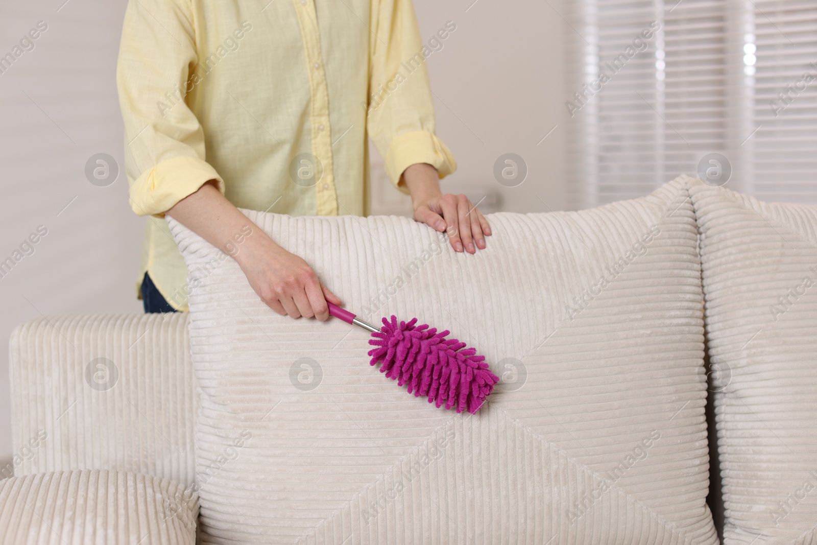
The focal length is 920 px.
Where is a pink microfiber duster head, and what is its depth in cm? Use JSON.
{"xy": [427, 362], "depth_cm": 135.6}
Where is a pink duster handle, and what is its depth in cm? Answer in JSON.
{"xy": [350, 318], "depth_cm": 139.0}
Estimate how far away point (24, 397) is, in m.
1.610
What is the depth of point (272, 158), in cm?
170.7
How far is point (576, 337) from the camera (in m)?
1.457
